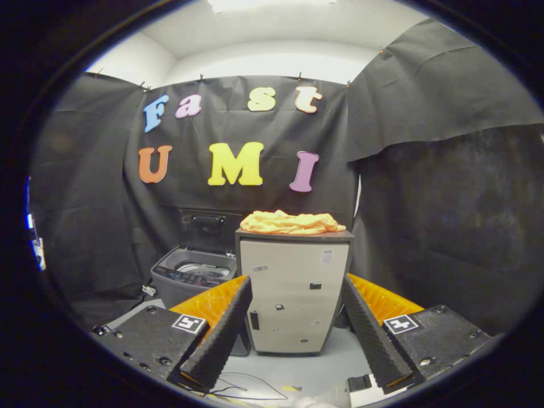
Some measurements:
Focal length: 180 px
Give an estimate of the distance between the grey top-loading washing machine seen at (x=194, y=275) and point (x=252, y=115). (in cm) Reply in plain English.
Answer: About 111.0 cm apart.
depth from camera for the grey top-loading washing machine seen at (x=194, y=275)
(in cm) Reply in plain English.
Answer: Maybe 66.3 cm.
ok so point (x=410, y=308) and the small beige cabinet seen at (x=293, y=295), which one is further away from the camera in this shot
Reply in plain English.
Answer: The small beige cabinet seen at (x=293, y=295) is the more distant one.
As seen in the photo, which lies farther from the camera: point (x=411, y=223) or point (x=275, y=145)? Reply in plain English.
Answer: The more distant is point (x=275, y=145).
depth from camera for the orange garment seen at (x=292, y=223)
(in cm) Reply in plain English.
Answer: Somewhere near 58.9 cm.
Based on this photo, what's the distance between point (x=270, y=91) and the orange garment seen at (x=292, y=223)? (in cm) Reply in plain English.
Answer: Best guess: 108.9 cm.
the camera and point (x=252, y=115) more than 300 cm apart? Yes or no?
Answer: No.
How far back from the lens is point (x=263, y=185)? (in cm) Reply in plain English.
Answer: The camera is 115.4 cm from point (x=263, y=185).
